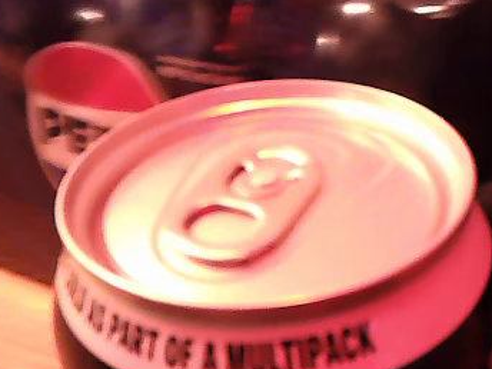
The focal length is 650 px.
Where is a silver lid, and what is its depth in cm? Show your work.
Location: (262, 193)
Opposite edges: (56, 211), (475, 178)
Size in pixels = sqrt((475 - 56)^2 + (211 - 178)^2) = 420 px
True size ≈ 5.4 cm
Depth = focal length * true size / size in pixels = 650 * 5.4 / 420 = 8.4 cm
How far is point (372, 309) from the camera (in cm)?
7.2
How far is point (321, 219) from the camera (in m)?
0.081
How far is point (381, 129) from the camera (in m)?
0.094
